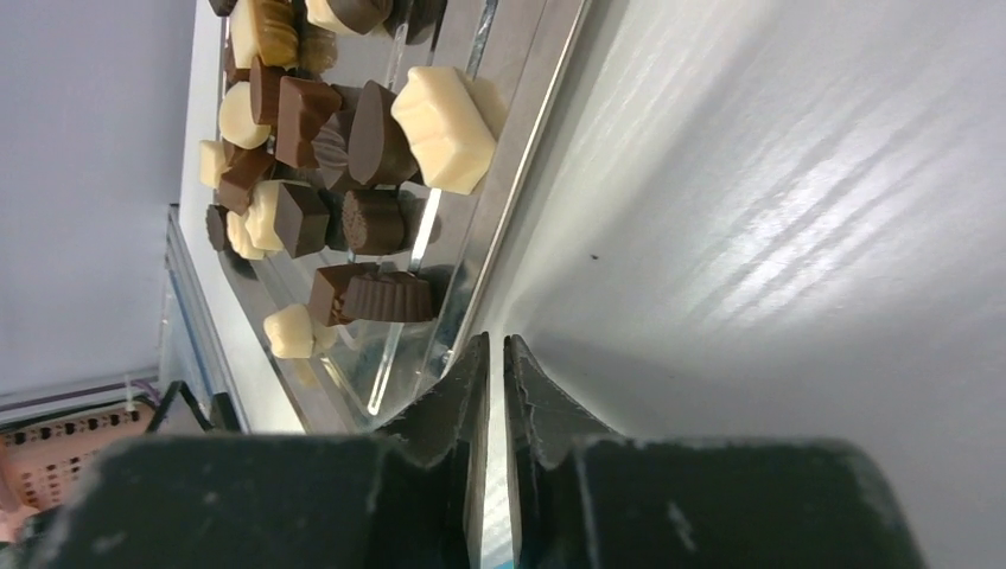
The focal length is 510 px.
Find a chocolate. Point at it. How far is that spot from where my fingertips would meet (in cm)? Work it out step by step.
Where the fingertips would meet: pixel (494, 344), depth ≈ 15.0 cm
Chocolate: pixel (382, 162), depth ≈ 16.4 cm
Forward = object depth − fingertip depth = 16.4 − 15.0 = 1.4 cm
Right of the fingertips ≈ -3.6 cm
Down from the fingertips ≈ -5.6 cm
Distance = √(forward² + right² + down²) = √(1.4² + (-3.6)² + (-5.6)²) = 6.8 cm
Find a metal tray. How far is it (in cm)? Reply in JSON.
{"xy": [504, 40], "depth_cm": 14.2}
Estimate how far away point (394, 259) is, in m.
0.198
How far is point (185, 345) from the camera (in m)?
0.512
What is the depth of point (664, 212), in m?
0.115
